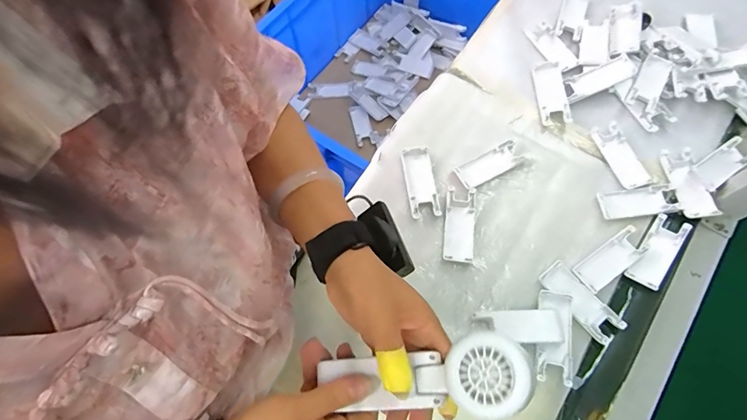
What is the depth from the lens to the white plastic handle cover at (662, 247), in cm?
52.8
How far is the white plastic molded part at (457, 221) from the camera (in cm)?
55.1
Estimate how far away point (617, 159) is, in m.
0.58
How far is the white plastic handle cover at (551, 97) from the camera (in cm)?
61.6
